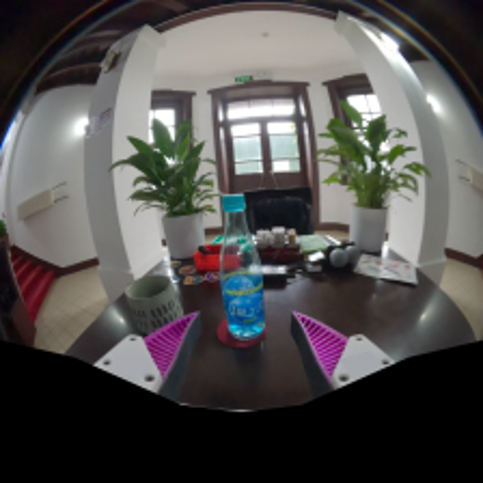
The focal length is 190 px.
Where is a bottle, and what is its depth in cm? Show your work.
Location: (240, 268)
Edge pixels: (220, 268), (260, 266)
Size in pixels = √((260 − 220)² + (268 − 266)²) = 40 px
Real size ≈ 5.6 cm
Depth = focal length × real size ÷ size in pixels = 190 × 5.6 ÷ 40 = 26.6 cm
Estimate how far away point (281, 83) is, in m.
2.438
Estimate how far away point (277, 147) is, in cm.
326.0
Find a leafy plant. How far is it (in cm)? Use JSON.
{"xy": [365, 152], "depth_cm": 50.6}
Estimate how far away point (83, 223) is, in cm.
226.2
